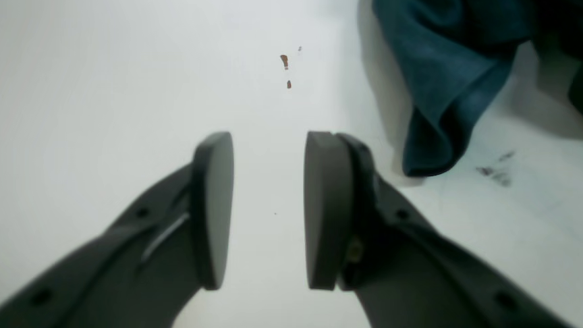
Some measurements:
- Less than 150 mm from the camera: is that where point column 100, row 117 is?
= No.
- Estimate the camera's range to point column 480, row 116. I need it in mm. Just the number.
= 189
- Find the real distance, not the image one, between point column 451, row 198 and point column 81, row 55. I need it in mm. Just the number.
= 266
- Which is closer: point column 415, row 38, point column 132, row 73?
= point column 415, row 38
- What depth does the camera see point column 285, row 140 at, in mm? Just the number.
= 215
